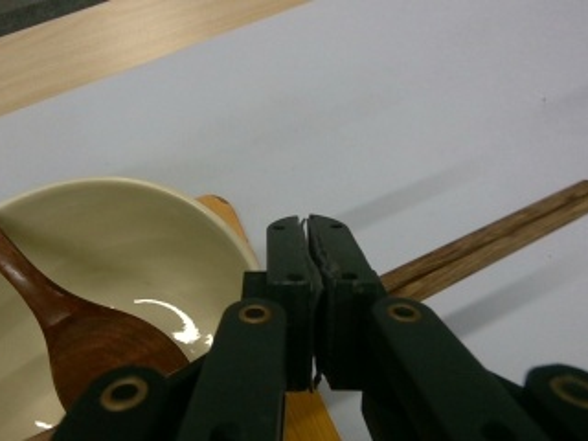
Is the gap between the camera and the surface at (522,361) smaller than 3 inches? No.
Need depth of the surface at (30,124) from the camera. 8.8 inches.
Who's farther from the camera here, the surface at (451,368) or the surface at (59,293)? The surface at (59,293).
